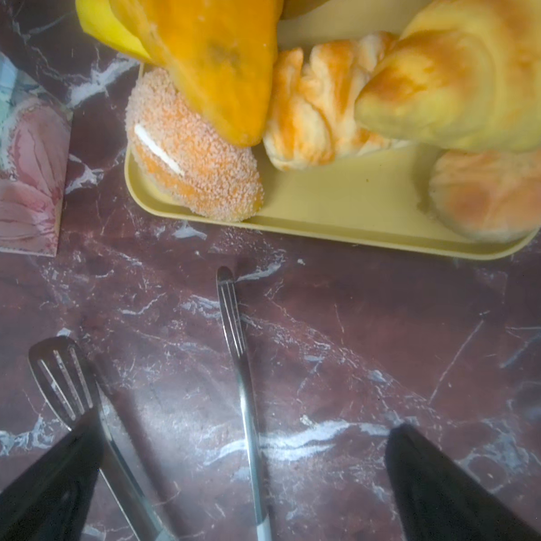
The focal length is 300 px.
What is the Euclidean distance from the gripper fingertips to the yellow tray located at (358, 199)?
About 6.5 in.
